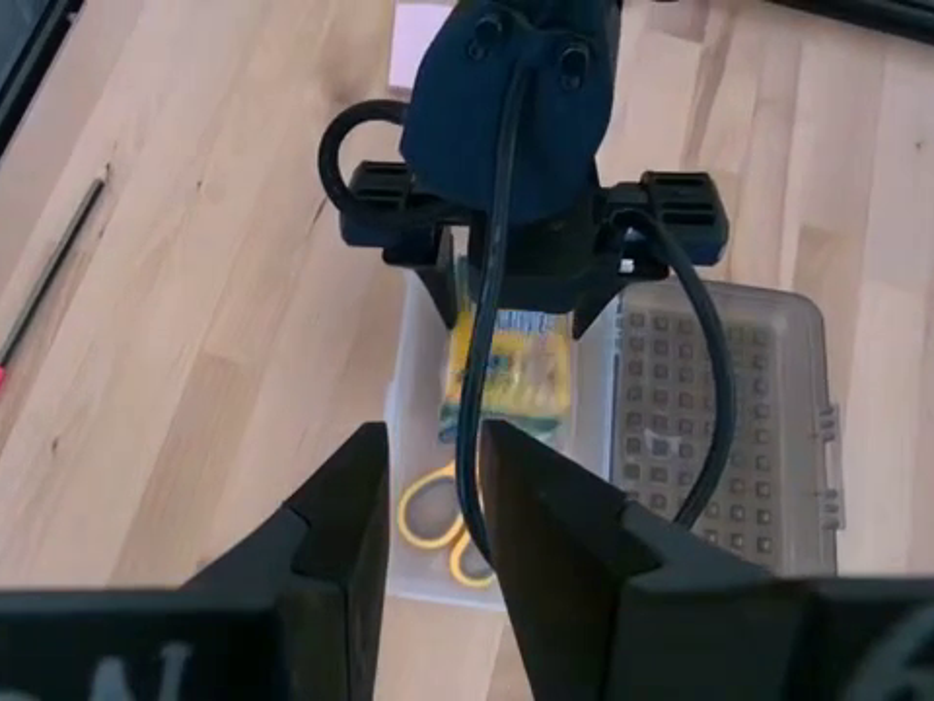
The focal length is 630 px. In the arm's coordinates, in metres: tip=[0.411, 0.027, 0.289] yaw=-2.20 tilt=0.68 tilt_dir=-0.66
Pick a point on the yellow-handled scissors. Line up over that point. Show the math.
Yellow-handled scissors: pixel (429, 513)
Spot straight below the gripper: (385, 533)
Error right in the image ≈ 0.027 m
Error up in the image ≈ 0.012 m
Image right, in the arm's axes = (cos(yaw), sin(yaw)) = (cos(-2.20), sin(-2.20)) = (-0.589, -0.808)
Image up, in the arm's axes = (-sin(yaw), cos(yaw)) = (0.808, -0.589)
Move = error right × image right + error up × image up = 0.027 × (-0.589, -0.808) + 0.012 × (0.808, -0.589) = (-0.006, -0.029) m
Goal = tip + move = (0.411, 0.027) + (-0.006, -0.029) = (0.405, -0.002) m
Distance to move = √((-0.006)² + (-0.029)²) = 0.030 m
Lined up already (within 0.02 m)? 0.030 ≥ 0.02, so no
